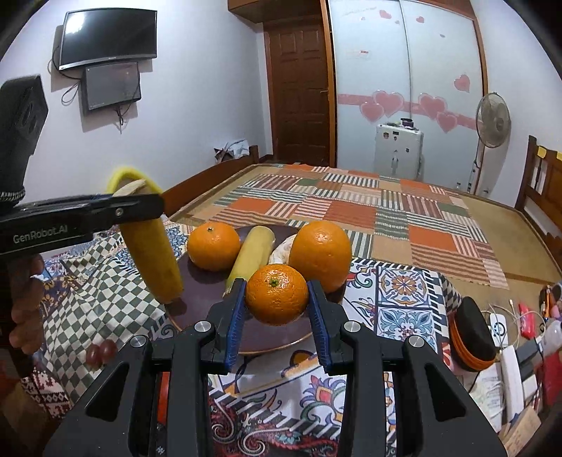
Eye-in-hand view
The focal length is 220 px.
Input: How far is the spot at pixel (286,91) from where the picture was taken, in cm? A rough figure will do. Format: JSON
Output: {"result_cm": 230}
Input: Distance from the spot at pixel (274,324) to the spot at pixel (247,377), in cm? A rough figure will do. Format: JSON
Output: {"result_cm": 9}
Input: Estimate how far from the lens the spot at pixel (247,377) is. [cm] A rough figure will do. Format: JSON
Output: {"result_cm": 15}
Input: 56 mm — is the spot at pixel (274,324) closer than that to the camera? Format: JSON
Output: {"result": false}
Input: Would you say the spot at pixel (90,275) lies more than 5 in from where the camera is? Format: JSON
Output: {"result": true}
